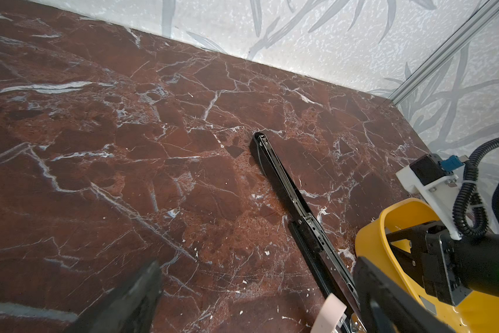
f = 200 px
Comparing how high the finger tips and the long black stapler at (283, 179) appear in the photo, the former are lower.
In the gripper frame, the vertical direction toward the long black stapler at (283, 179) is down.
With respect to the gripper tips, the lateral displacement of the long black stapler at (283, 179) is 42 mm to the right.
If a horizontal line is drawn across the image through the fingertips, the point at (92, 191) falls above it.
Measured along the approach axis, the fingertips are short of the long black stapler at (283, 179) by 183 mm.
